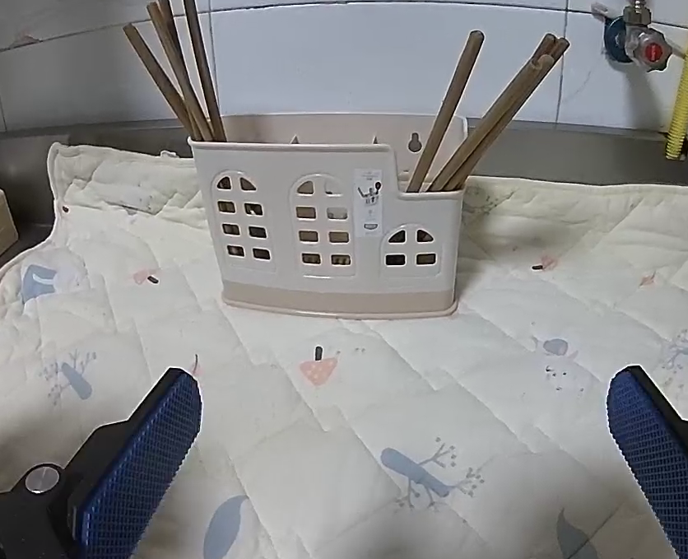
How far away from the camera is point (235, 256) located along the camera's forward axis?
39.0cm

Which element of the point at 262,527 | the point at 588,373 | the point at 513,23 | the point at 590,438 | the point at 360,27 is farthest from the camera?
the point at 360,27

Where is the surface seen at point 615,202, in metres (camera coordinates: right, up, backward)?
(0.252, 0.068, -0.421)

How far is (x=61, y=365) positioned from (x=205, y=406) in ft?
0.444

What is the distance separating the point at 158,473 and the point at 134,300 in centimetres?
36.0

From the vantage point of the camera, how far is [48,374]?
0.348 metres

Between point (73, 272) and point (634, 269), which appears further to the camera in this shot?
point (73, 272)

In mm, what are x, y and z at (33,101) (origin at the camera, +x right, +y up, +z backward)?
(-389, 204, -510)

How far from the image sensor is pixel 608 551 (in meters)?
0.213

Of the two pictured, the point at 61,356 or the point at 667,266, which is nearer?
the point at 61,356

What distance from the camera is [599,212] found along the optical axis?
426 mm

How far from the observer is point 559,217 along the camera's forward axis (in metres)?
0.435

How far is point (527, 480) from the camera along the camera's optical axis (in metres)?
0.262

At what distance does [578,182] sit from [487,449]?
27.7 centimetres

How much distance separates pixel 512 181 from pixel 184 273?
313 millimetres

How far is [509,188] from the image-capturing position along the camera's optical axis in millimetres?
439

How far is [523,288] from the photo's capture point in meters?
0.410

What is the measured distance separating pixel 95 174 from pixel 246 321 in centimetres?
25.1

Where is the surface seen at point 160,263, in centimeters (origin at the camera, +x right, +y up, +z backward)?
(-17.7, 1.3, -46.7)

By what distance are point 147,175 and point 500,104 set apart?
356 millimetres

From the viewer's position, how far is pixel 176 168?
46.8 cm

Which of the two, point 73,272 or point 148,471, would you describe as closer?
point 148,471

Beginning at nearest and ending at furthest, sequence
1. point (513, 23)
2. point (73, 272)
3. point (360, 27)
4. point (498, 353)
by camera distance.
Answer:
point (498, 353) → point (513, 23) → point (360, 27) → point (73, 272)
